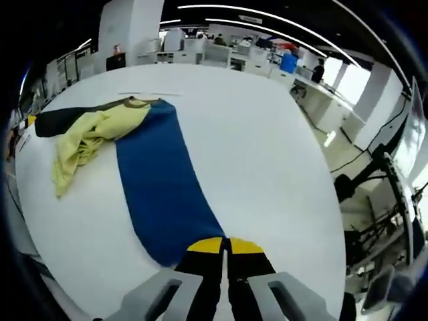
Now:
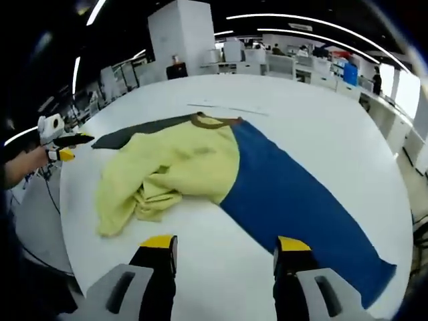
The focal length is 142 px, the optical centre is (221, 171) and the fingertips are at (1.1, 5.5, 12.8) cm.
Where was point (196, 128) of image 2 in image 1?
[126, 109]
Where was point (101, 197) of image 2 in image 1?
[55, 162]
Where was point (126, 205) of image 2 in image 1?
[73, 158]
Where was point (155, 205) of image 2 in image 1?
[92, 147]
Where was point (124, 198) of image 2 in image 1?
[71, 154]
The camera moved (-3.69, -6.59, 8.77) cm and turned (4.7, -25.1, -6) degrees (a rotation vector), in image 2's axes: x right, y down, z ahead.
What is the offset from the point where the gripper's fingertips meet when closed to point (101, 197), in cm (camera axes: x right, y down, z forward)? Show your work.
In image 1: (55, 162)
Lens distortion: too large to triangulate
Depth ≈ 15.3 cm
Right of the camera ≈ -17.9 cm
Down from the camera ≈ 3.8 cm
Offset = (right, down, depth) − fingertips = (-17.9, 3.8, 15.3) − (1.1, 5.5, 12.8) = (-19.0, -1.7, 2.5) cm
Between the fingers? no
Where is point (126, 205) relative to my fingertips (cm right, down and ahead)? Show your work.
In image 1: (73, 158)
Lens distortion: too large to triangulate
Depth ≈ 16.0 cm
Right of the camera ≈ -13.1 cm
Down from the camera ≈ 4.7 cm
Offset = (right, down, depth) − fingertips = (-13.1, 4.7, 16.0) − (1.1, 5.5, 12.8) = (-14.2, -0.8, 3.2) cm
Between the fingers? no
